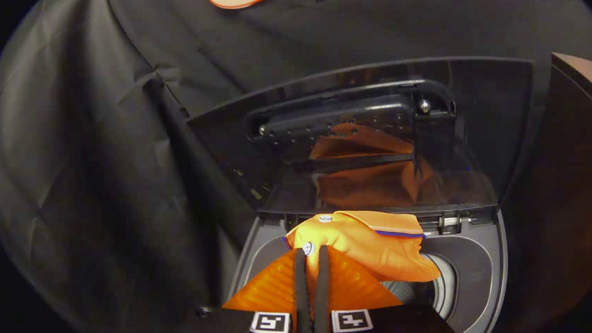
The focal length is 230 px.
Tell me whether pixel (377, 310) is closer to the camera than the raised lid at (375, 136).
Yes.

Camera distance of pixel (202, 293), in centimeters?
73.3 centimeters.

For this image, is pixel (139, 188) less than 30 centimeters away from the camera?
No.

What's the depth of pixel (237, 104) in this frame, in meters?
0.229 meters.

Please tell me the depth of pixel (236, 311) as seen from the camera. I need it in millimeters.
71 millimeters.

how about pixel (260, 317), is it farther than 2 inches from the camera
Yes.

